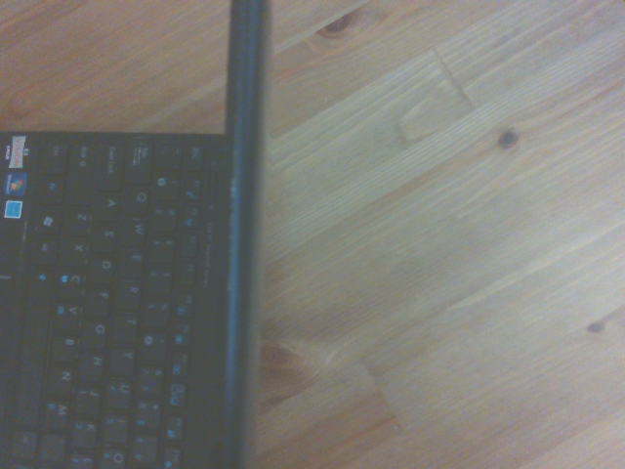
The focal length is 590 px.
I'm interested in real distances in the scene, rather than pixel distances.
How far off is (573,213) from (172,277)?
0.23 metres

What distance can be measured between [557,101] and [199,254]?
23.1 cm

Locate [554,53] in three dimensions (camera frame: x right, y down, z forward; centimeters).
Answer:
(14.9, -11.5, 36.3)

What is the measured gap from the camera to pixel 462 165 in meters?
0.36

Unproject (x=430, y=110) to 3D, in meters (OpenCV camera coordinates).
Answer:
(0.073, -0.080, 0.362)

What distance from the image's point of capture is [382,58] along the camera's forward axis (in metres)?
0.37

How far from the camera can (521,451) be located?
1.089ft

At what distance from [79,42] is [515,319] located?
1.039 feet

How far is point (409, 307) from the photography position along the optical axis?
1.136 feet

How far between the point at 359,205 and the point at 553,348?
0.14 metres

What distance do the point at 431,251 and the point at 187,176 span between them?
0.15 metres

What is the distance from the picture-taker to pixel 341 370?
343 millimetres

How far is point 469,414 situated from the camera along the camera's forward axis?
1.103 ft

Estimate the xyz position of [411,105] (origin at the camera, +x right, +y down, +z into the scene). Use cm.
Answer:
(6.2, -8.4, 36.3)

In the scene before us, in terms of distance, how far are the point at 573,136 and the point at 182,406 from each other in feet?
0.90

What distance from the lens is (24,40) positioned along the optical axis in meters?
0.38

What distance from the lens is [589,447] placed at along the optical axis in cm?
33.1

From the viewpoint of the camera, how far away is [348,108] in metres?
0.36
